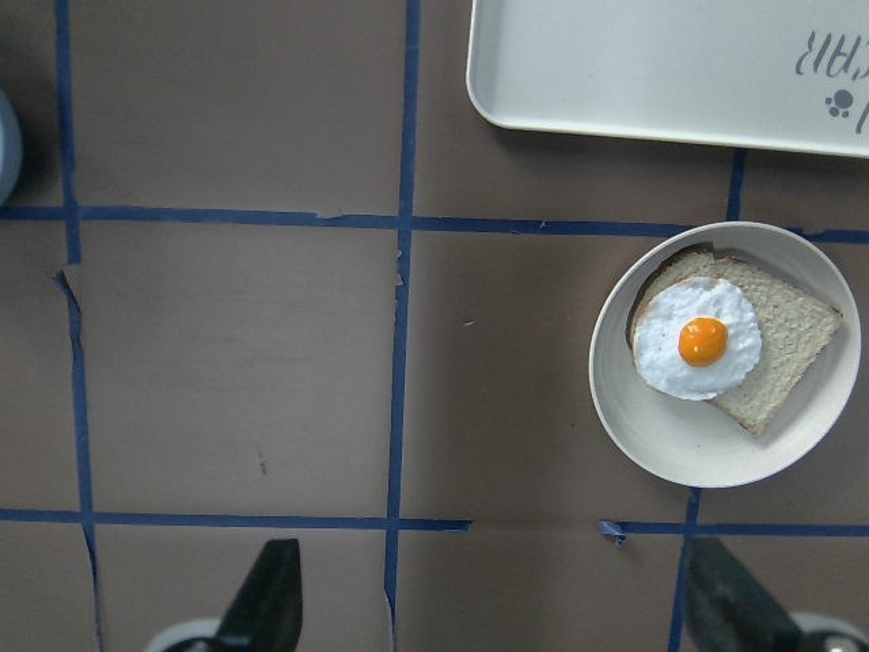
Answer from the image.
- Need the left-right offset of the bread wrt the fingertips.
- Right: 9.7 inches.
- Along the approach axis only, how far from the fingertips to the plate at (686, 442)?
- Approx. 12.9 inches.
- Which way and how far, horizontally and vertically, to line the fingers up with the egg?
- Right: 6.7 inches, up: 0.6 inches.
- The plate at (686, 442), left of the hand or right of it?
- Right.
